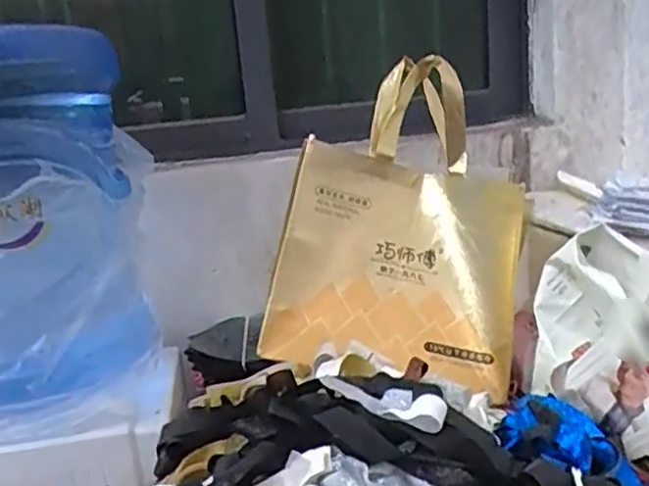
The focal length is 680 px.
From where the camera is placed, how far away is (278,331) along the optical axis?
0.871m

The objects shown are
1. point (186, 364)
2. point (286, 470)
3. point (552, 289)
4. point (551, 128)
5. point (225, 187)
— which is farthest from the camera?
point (551, 128)

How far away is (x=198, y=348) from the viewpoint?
0.932m

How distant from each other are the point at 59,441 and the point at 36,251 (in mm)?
194

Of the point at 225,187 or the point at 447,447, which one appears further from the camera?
the point at 225,187

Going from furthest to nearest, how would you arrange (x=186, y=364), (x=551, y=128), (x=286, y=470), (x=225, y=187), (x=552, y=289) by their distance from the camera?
(x=551, y=128)
(x=225, y=187)
(x=186, y=364)
(x=552, y=289)
(x=286, y=470)

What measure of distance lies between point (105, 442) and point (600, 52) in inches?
40.85

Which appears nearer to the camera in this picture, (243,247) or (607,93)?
(243,247)

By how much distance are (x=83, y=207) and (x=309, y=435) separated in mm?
350

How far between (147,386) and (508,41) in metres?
0.968

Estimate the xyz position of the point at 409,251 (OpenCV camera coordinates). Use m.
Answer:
(0.117, 0.011, 0.935)

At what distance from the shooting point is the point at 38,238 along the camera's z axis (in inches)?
26.01

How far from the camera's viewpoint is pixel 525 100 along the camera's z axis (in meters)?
1.290

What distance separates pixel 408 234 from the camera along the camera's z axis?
0.935m

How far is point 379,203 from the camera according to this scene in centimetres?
94.3

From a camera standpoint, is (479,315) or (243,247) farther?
(243,247)

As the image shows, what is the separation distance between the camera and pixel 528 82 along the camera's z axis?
126.7cm

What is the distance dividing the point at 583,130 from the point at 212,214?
69.3cm

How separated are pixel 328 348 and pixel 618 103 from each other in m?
0.809

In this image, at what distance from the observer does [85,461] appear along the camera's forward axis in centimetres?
69.1

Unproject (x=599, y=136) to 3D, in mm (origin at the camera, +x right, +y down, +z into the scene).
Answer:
(504, -195, 1241)

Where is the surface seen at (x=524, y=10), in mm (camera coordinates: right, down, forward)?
(382, -445, 1296)

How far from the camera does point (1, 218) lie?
25.17 inches
